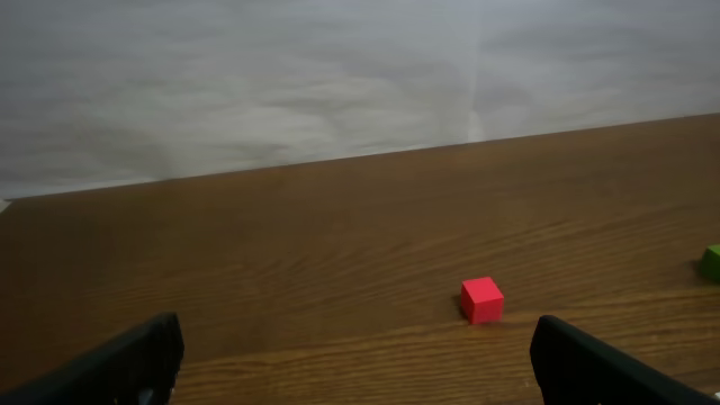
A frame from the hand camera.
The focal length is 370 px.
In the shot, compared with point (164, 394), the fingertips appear higher.
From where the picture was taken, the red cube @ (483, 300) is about 11.8 inches away.
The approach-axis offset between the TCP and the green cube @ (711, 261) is 8.7 inches.
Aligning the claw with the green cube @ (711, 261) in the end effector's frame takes 12.3 inches to the right and 4.7 inches down.
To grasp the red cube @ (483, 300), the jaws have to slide right.
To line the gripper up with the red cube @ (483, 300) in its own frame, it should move 3.8 inches to the right and 5.2 inches down.
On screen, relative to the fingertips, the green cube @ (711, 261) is higher.
